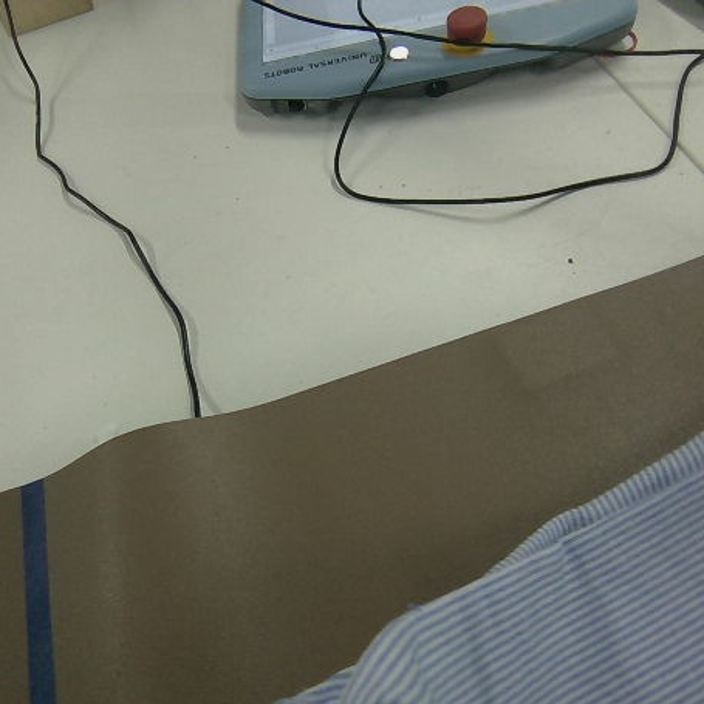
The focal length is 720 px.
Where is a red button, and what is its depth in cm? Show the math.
Location: (472, 27)
Opposite edges: (447, 23), (486, 23)
Span in pixels = 486 - 447 = 39 px
True span: about 2.7 cm
Distance = focal length * true span / span in pixels = 720 * 2.7 / 39 = 49.8 cm
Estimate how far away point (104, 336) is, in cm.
48.0
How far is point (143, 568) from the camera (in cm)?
26.7
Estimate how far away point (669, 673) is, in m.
0.205
